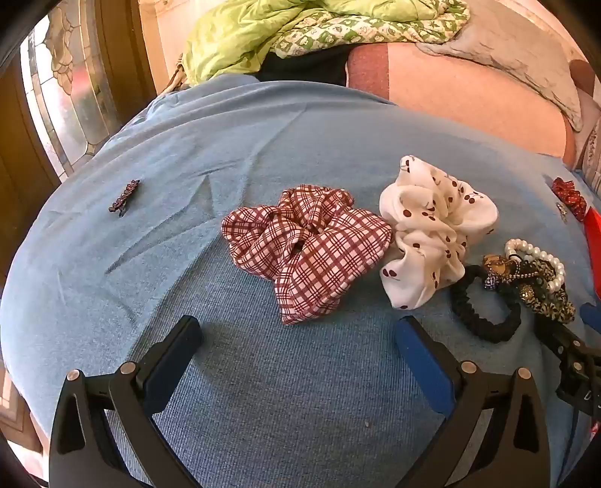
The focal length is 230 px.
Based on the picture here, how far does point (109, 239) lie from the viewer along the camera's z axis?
156 millimetres

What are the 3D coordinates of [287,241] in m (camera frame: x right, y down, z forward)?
(-0.005, -0.004, 0.110)

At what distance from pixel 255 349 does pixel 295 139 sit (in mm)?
240

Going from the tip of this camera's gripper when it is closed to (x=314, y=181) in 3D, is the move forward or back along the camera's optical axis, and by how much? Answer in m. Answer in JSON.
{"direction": "forward", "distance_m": 0.064}

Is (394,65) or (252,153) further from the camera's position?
(394,65)

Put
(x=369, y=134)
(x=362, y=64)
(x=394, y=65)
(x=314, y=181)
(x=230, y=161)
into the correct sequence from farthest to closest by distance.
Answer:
(x=362, y=64)
(x=394, y=65)
(x=369, y=134)
(x=230, y=161)
(x=314, y=181)

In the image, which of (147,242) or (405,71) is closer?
(147,242)

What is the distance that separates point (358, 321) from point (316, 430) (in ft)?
0.191

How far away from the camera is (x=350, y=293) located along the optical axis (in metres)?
0.122

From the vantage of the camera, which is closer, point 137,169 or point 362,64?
point 137,169

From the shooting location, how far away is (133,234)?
0.159 meters

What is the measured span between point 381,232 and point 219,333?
9.2 cm

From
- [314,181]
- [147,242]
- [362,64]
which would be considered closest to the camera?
[147,242]

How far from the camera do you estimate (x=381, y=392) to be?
0.283 ft

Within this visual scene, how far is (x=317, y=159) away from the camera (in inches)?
8.73

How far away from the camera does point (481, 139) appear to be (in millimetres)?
304

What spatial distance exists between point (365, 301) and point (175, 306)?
107 mm

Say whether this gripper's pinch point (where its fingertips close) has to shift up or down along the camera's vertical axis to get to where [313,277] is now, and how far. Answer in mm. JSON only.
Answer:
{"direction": "up", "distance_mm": 23}

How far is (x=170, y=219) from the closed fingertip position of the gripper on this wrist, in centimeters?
12.6

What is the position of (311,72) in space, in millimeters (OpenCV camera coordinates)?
(33, -472, 477)

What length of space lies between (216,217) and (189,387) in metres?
0.121

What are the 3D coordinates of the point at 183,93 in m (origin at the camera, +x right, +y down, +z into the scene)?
(-0.297, -0.405, 0.437)

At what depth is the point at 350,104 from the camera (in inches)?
14.57

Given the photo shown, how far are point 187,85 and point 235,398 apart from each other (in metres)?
0.771

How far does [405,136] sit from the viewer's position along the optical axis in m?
0.272

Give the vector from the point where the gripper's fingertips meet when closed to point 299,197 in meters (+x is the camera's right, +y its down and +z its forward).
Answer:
(0.001, -0.066, 0.002)

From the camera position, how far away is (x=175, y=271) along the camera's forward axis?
133mm
